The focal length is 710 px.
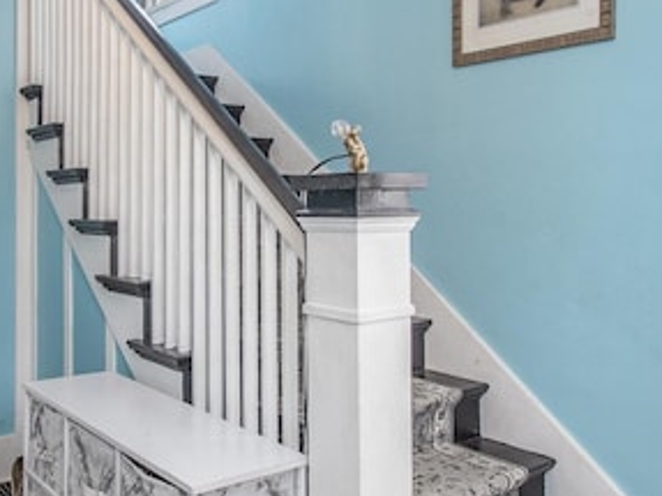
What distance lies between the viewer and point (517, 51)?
2.30 metres

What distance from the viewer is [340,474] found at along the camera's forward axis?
1540 mm

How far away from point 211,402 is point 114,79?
113 centimetres

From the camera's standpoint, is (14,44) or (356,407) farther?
(14,44)

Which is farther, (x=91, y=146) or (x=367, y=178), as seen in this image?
(x=91, y=146)

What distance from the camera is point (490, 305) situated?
8.05ft

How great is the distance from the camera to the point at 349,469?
1.52m

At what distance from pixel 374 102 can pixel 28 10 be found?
63.0 inches

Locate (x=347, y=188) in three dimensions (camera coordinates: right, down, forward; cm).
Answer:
(3, -12, 146)

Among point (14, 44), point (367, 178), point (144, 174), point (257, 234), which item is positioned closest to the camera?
point (367, 178)

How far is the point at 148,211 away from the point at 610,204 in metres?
1.34

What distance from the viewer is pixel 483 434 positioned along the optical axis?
2475 millimetres

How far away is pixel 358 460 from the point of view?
150cm

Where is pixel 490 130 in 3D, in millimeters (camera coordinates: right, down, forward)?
(505, -390, 2408)

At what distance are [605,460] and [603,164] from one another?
84 centimetres

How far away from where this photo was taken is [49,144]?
2.79 m

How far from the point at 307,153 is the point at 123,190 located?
0.99 m

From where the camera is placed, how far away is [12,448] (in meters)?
3.05

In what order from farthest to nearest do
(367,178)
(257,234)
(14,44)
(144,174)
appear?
1. (14,44)
2. (144,174)
3. (257,234)
4. (367,178)

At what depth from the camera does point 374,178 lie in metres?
1.47

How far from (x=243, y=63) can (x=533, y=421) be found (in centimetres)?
201

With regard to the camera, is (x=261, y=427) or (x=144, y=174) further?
(x=144, y=174)

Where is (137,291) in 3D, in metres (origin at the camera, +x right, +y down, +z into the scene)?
(-0.59, 0.13, 2.10)
